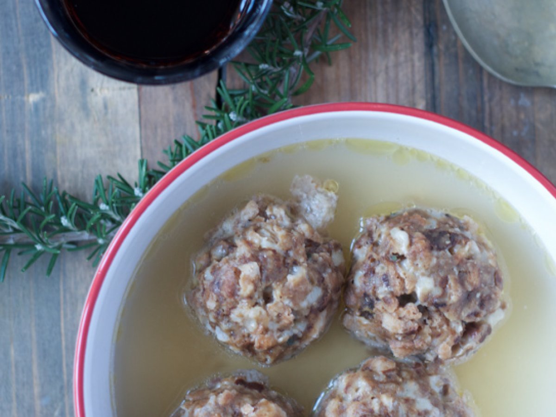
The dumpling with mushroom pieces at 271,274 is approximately 47 mm in width.
